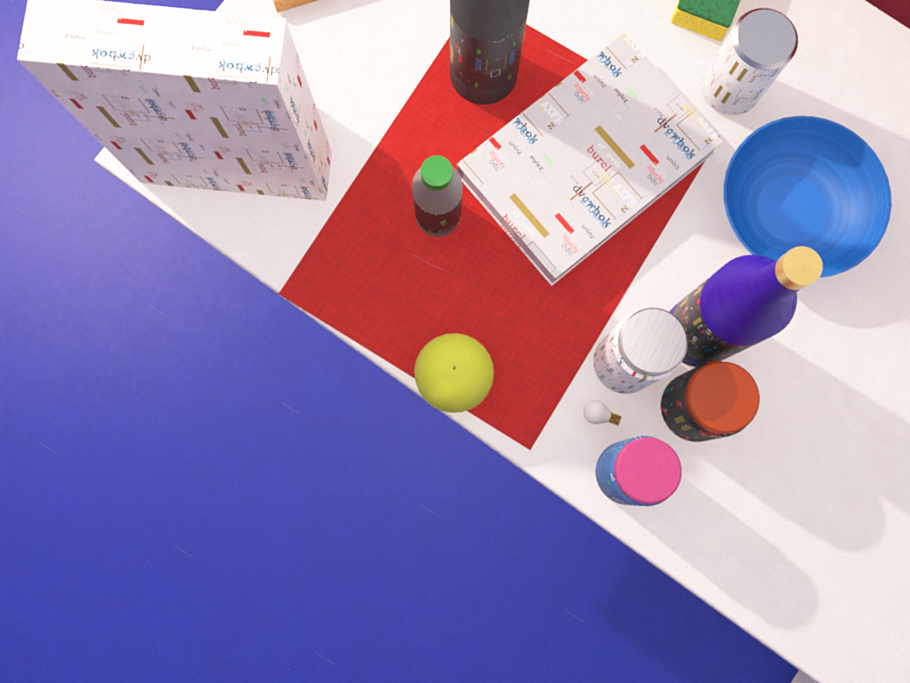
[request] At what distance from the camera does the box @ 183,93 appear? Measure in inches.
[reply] 30.3
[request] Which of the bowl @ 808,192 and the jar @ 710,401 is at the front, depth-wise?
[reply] jar
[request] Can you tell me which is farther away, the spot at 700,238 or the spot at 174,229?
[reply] spot at 174,229
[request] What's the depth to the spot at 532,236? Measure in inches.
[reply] 38.8
